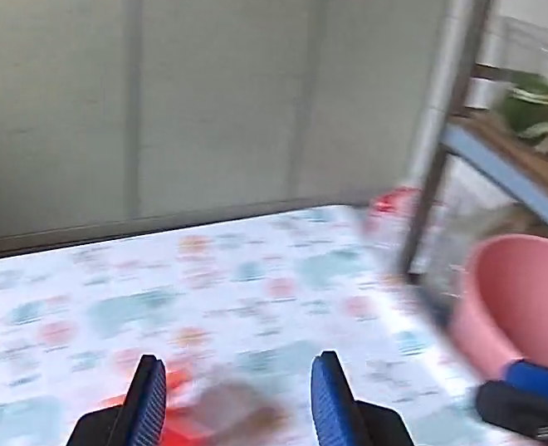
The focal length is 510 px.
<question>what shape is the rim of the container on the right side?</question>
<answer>rounded and curved</answer>
<question>Work out whether point (190,137) or point (408,256) is the more distant one.</question>
<answer>Point (190,137).</answer>
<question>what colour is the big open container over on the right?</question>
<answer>it's pink.</answer>
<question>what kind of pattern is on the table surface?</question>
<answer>it's a light surface with scattered blurry splotches in teal, pink and orange.</answer>
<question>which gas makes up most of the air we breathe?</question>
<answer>nitrogen</answer>
<question>I wonder if the spot at (487,9) is further away from the camera than point (12,214). (Y/N)</question>
<answer>N.</answer>
